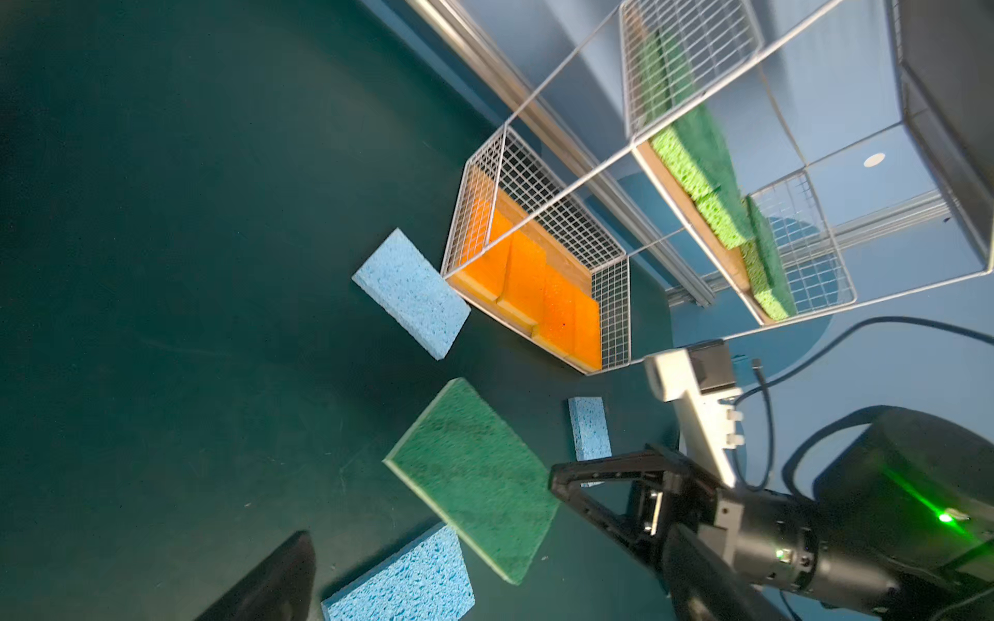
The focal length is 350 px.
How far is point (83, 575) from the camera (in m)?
0.189
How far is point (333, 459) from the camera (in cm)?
28.5
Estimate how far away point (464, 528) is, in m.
0.229
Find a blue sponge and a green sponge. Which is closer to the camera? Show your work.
Blue sponge: pixel (398, 277), depth ≈ 34.6 cm
Green sponge: pixel (461, 458), depth ≈ 24.0 cm
Compare the depths: 24.0 < 34.6
Closer to the camera: green sponge
